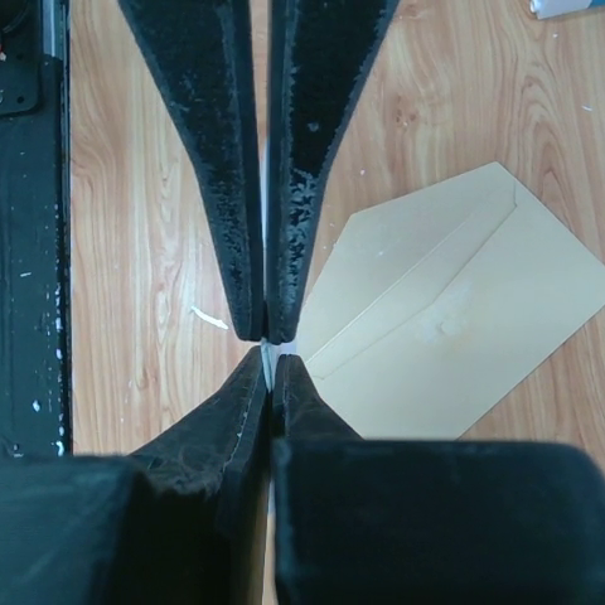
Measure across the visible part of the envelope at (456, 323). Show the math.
Real size: about 16.8 cm
Opposite edges: (355, 213), (513, 386)
Size in the image = sqrt((513 - 355)^2 + (386 - 213)^2) = 234 px
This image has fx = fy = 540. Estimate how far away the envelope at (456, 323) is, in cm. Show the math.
Distance from the camera = focal length * real size / size in the image = 540 * 16.8 / 234 = 38.8 cm
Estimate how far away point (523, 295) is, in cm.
38.8
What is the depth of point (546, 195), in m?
0.398
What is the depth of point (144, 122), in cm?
44.3
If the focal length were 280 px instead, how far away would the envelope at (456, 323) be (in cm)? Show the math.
Distance from the camera = focal length * real size / size in the image = 280 * 16.8 / 234 = 20.1 cm
